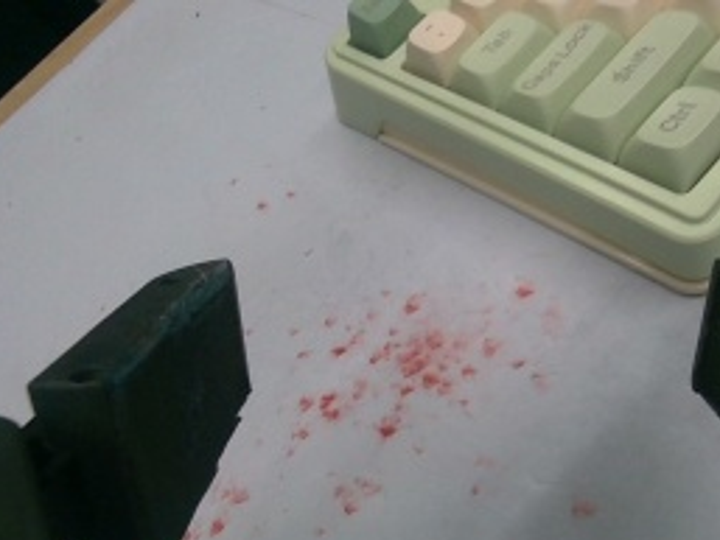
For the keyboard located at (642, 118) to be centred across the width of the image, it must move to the left.
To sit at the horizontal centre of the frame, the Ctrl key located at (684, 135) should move left.
